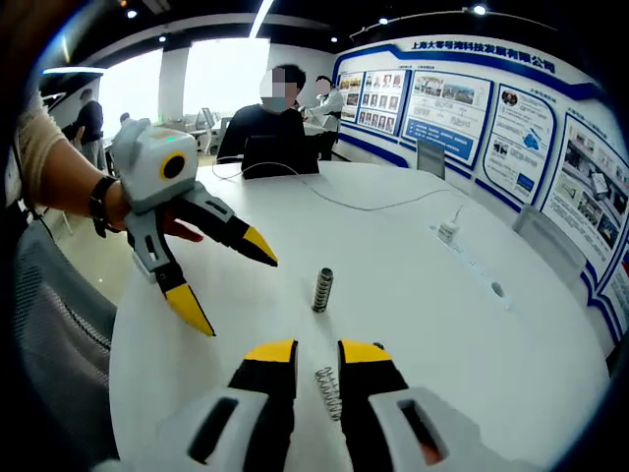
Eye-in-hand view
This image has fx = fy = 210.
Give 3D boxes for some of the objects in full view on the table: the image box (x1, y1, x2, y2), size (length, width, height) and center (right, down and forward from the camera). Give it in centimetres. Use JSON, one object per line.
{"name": "metal spring", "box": [313, 267, 333, 313], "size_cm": [1.4, 0.9, 5.8], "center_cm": [0.8, 5.9, 20.4]}

